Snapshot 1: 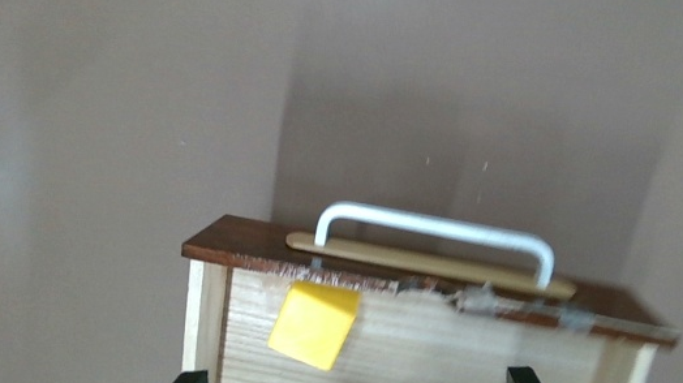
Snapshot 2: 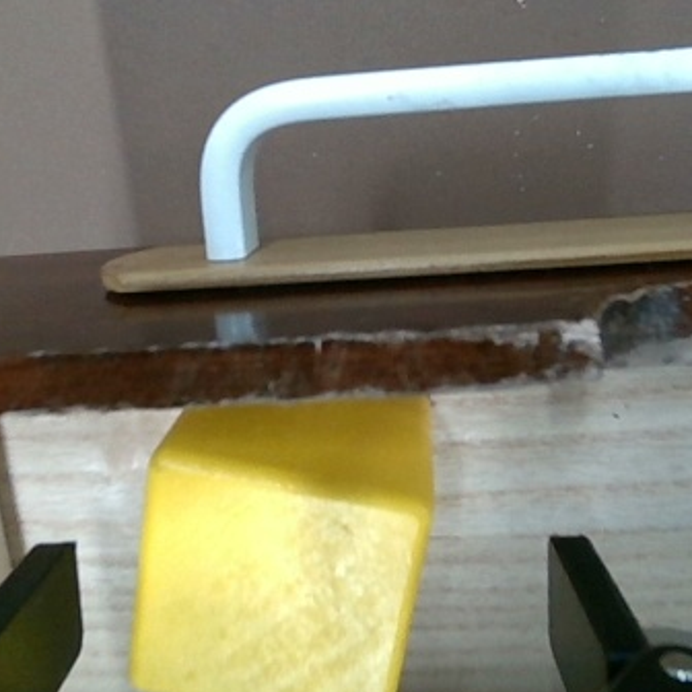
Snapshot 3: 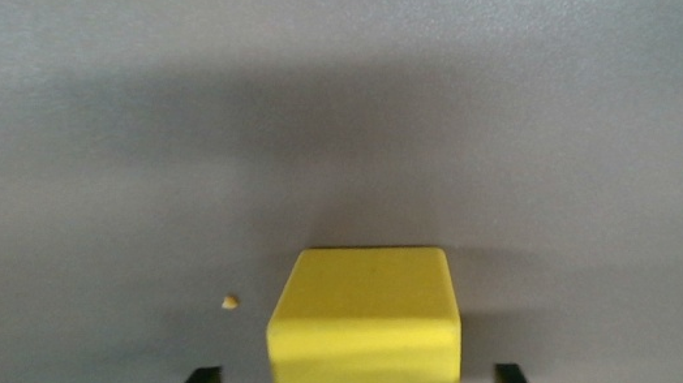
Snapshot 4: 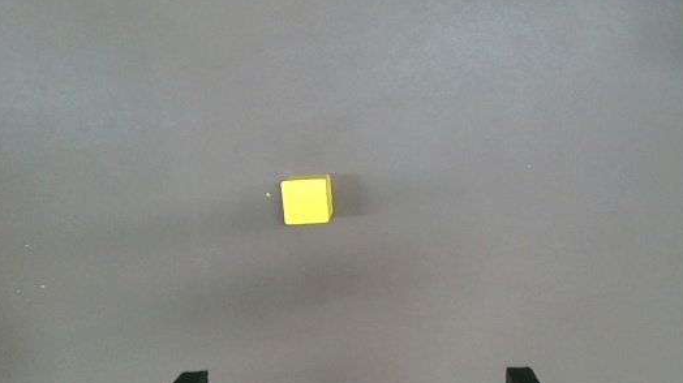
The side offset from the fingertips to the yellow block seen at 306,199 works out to 7.8 cm to the left.
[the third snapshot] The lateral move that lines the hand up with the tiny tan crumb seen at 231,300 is 4.8 cm to the left.
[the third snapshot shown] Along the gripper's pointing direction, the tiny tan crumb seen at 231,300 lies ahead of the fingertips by 2.3 cm.
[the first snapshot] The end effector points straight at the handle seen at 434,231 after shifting 4.3 cm to the right and 1.2 cm up.
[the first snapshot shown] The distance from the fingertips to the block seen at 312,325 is 19.5 cm.
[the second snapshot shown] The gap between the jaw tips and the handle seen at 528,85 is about 10.2 cm.
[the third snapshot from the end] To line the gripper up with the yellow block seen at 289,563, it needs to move 0.3 cm to the left.
